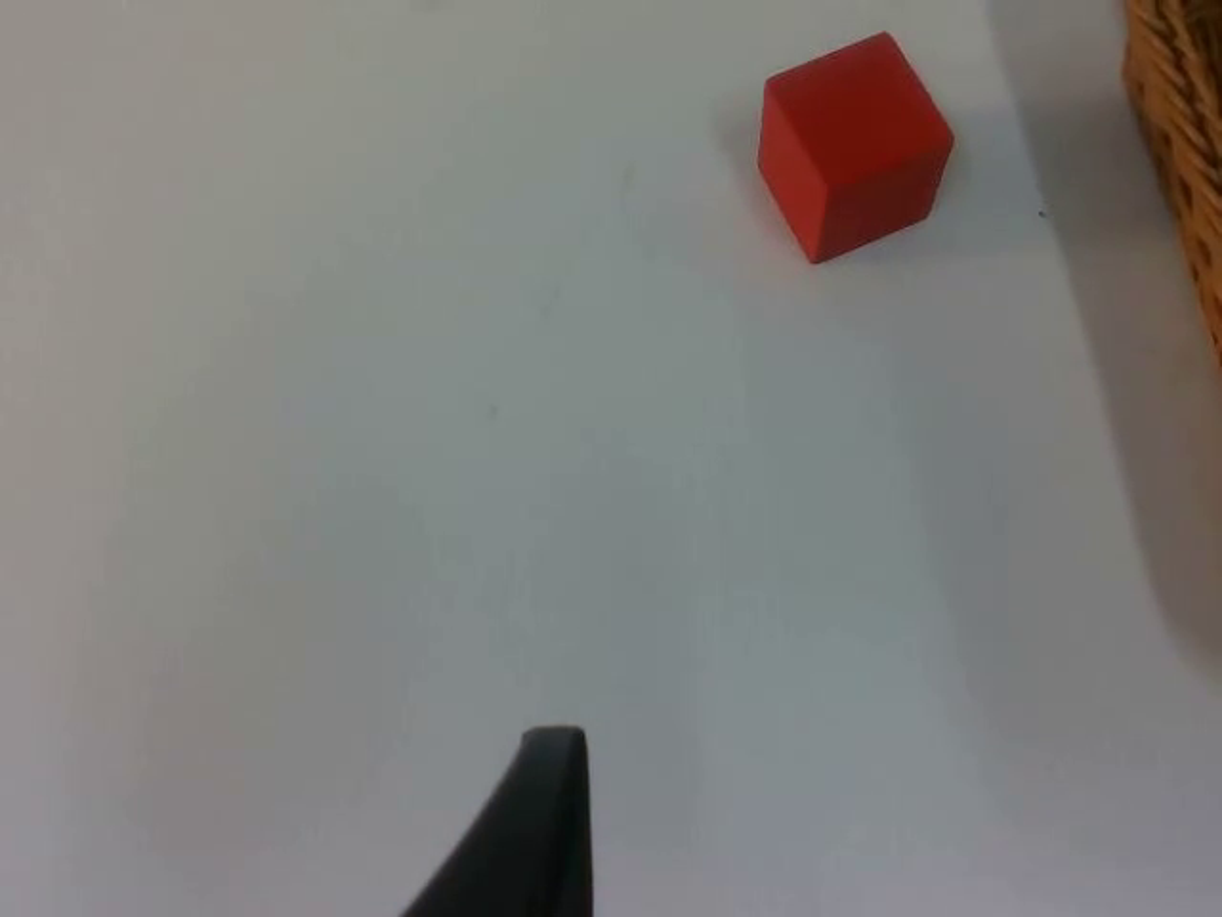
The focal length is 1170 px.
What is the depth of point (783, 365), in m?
0.415
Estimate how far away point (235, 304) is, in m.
0.437
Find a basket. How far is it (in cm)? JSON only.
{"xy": [1173, 62], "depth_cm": 37.7}
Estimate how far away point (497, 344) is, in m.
0.424
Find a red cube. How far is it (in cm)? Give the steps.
Pixel: (854, 138)
Edge pixels: (817, 59), (890, 232)
Apparent span = √((890 - 817)² + (232 - 59)²) = 188 px
Real span ≈ 6.5 cm
Depth = focal length × real span / apparent span = 1170 × 6.5 / 188 = 40.5 cm
